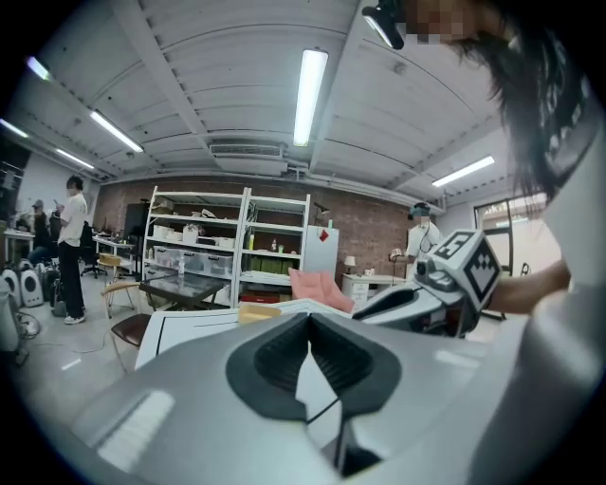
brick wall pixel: (369, 228)
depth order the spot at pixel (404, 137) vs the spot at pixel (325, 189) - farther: The spot at pixel (325, 189)
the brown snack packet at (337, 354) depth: Brown snack packet not found
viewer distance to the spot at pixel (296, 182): 3.16 meters
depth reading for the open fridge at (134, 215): No open fridge visible
